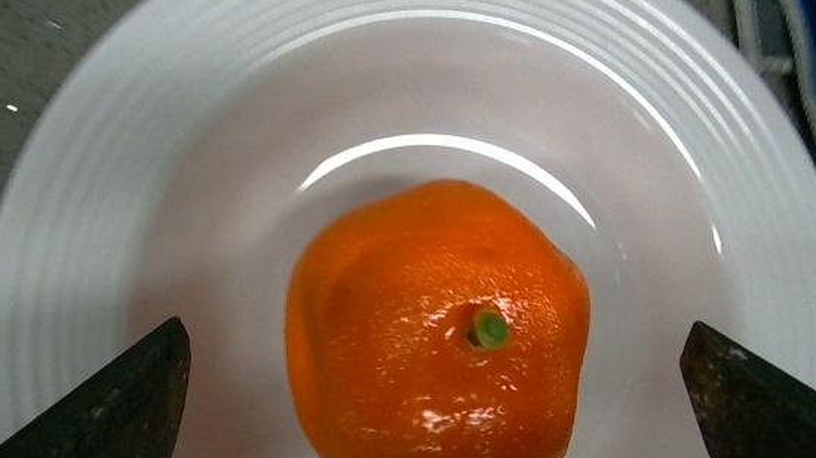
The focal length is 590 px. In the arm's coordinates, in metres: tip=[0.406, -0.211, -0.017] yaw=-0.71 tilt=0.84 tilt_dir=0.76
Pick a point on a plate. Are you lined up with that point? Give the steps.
Plate: pixel (350, 57)
Going straight down, the gripper lands at: (415, 353)
Error right in the picture ≈ -0.013 m
Error up in the picture ≈ 0.084 m
Picture right, in the arm's axes = (cos(yaw), sin(yaw)) = (cos(-0.71), sin(-0.71)) = (0.758, -0.652)
Picture up, in the arm's axes = (-sin(yaw), cos(yaw)) = (0.652, 0.758)
Move = error right × picture right + error up × picture up = -0.013 × (0.758, -0.652) + 0.084 × (0.652, 0.758) = (0.045, 0.072) m
Target = tip + move = (0.406, -0.211) + (0.045, 0.072) = (0.451, -0.139) m
Distance to move = √(0.045² + 0.072²) = 0.085 m
Lined up (within 0.02 m)? 0.085 ≥ 0.02, so no
